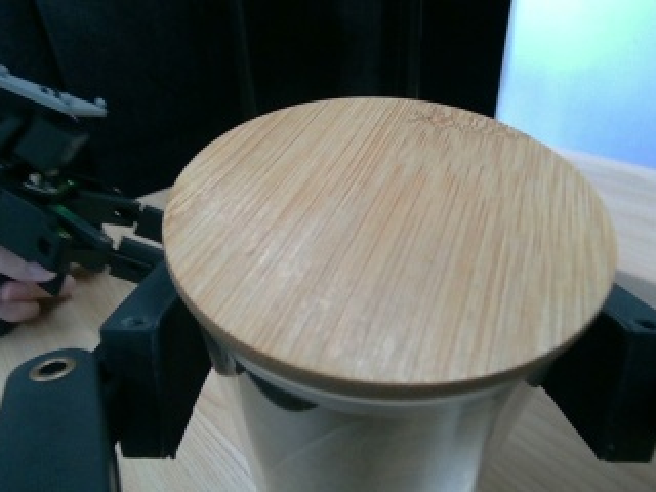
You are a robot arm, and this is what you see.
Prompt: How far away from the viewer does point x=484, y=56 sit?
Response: Approx. 1.41 m

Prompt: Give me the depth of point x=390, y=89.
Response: Approx. 1.60 m

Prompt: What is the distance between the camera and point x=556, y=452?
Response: Approx. 0.21 m

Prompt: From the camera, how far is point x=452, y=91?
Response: Approx. 1.51 m

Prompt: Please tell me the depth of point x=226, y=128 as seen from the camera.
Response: Approx. 1.34 m

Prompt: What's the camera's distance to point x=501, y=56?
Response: Approx. 1.39 m

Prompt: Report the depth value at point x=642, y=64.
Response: Approx. 1.46 m

